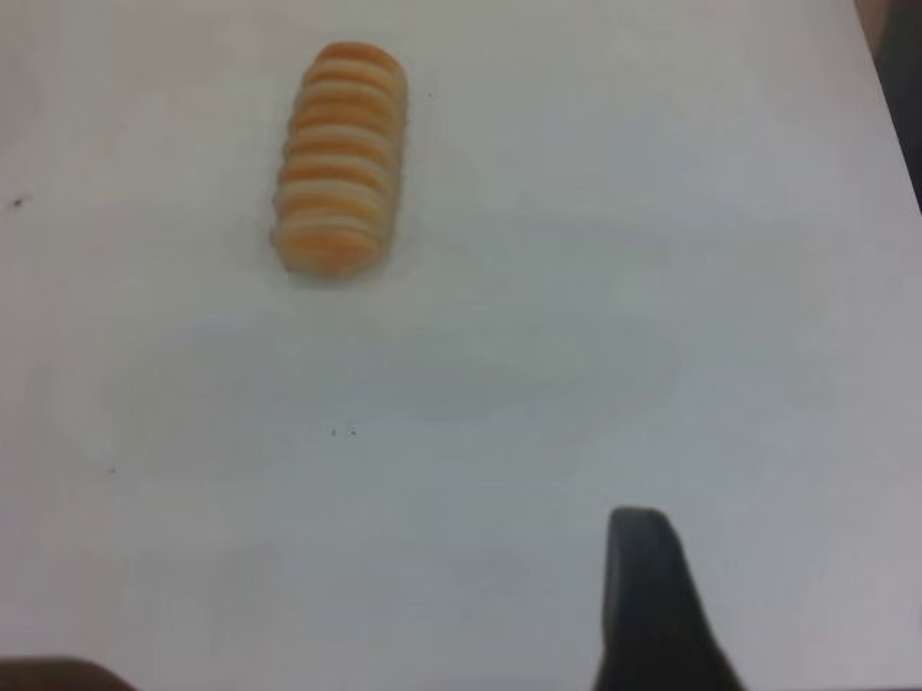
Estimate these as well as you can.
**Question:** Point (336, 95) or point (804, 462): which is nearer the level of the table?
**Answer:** point (804, 462)

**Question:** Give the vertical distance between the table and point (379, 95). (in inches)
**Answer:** 1.6

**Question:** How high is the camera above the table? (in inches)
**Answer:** 16.5

